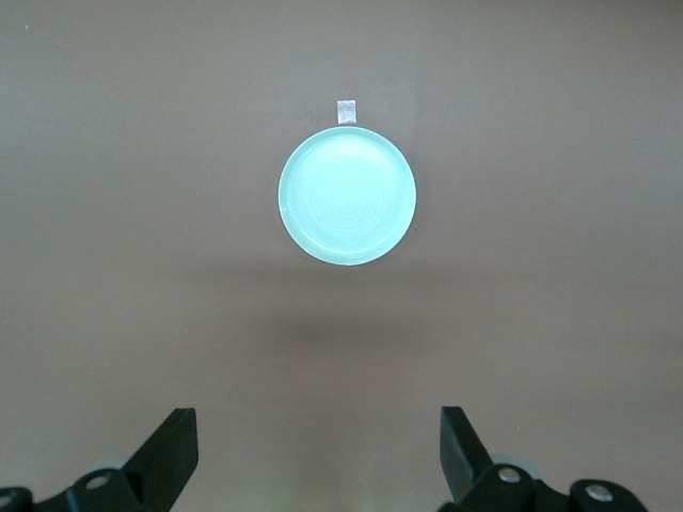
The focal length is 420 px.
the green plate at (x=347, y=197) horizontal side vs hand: right
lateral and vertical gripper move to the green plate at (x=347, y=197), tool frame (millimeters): right: 13, then up: 113
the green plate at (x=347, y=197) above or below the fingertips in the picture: above
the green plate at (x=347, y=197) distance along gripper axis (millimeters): 419
